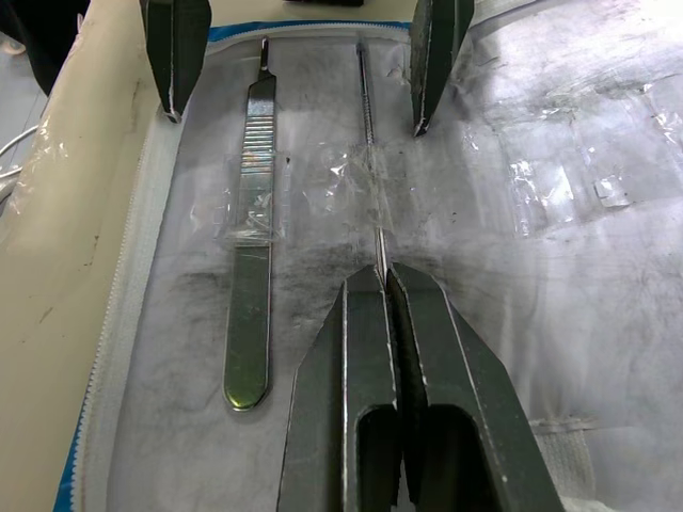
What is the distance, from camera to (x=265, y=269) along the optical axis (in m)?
0.104

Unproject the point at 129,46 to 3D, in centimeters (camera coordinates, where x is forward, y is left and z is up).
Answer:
(16.5, 8.5, 8.2)

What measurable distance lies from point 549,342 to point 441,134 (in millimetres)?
65

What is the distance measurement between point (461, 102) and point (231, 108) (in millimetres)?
72

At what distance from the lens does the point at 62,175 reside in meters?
0.133

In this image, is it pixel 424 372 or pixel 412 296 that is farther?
pixel 412 296

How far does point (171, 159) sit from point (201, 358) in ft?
0.202

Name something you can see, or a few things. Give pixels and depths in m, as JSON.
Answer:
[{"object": "thin probe", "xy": [368, 140], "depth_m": 0.124}]

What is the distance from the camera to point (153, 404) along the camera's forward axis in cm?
8.9

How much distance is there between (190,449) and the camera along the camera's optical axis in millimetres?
85

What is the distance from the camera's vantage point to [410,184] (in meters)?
0.116

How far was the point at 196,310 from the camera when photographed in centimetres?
10.0

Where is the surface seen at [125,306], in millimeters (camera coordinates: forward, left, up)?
(98, 51, -13)

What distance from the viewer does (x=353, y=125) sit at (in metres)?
0.128

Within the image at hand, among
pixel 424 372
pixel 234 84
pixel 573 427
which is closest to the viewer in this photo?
pixel 424 372

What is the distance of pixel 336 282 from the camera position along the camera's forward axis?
0.334 ft

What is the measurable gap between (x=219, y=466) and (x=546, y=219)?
0.308ft

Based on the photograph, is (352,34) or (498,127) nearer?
(498,127)
